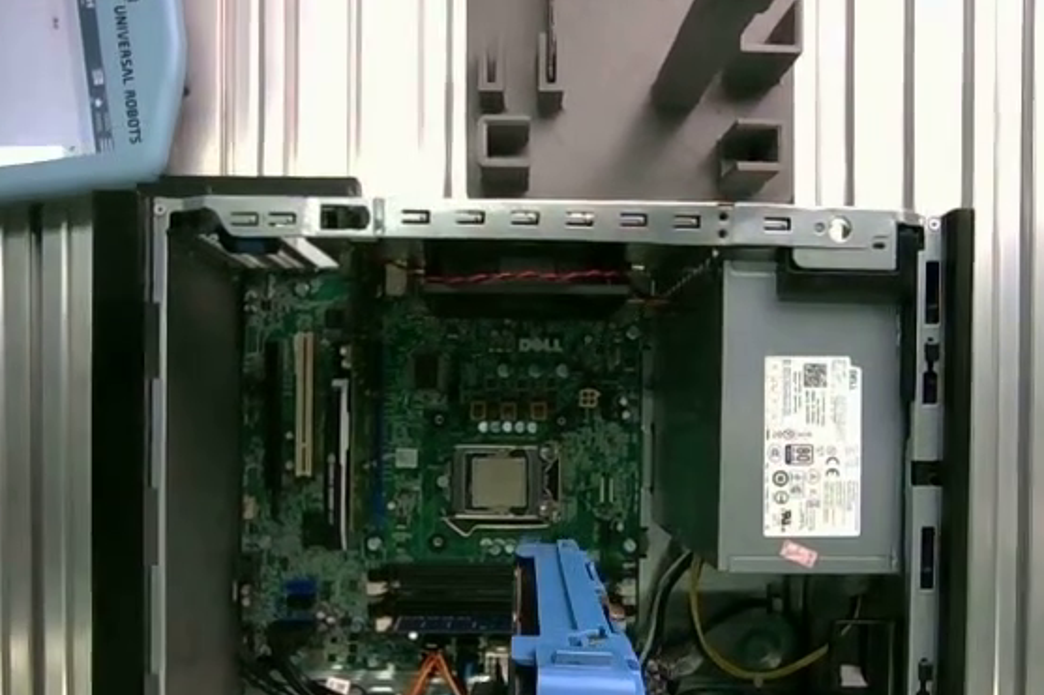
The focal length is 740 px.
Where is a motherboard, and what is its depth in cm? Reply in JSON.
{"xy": [420, 439], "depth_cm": 45.2}
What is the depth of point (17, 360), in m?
0.46
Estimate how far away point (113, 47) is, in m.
0.42
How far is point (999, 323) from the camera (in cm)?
47.8
